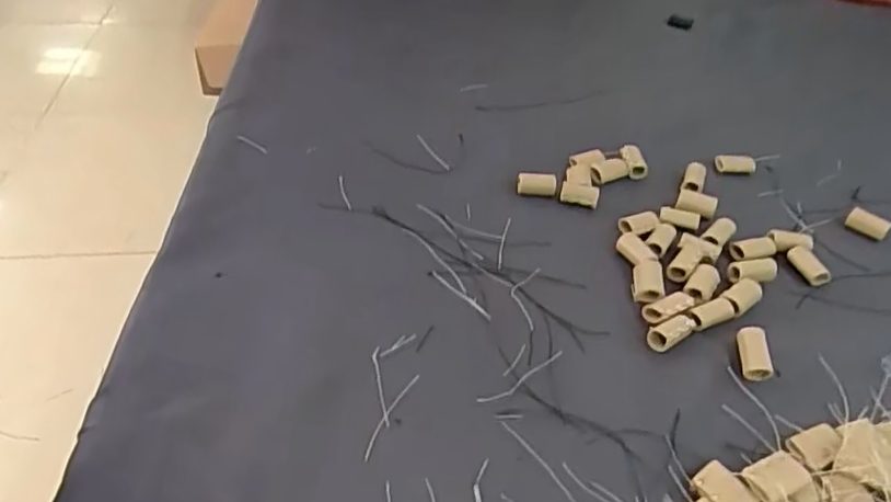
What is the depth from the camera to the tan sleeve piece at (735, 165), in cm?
40.4
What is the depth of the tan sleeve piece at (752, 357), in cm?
27.8
